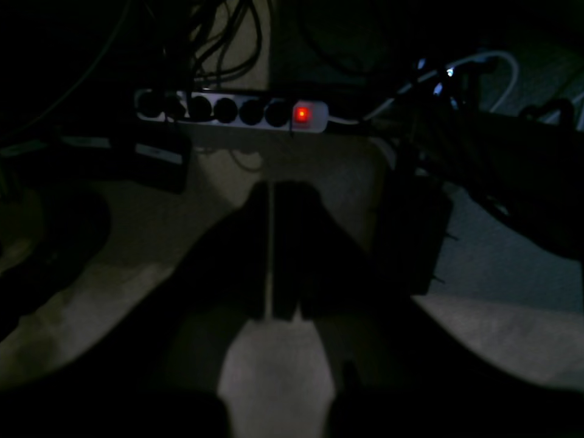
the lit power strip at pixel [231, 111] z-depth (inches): 20.7
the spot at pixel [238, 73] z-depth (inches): 22.8
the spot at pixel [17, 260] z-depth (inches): 30.0
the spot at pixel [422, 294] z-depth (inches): 27.5
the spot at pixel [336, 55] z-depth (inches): 22.0
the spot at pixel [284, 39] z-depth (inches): 21.9
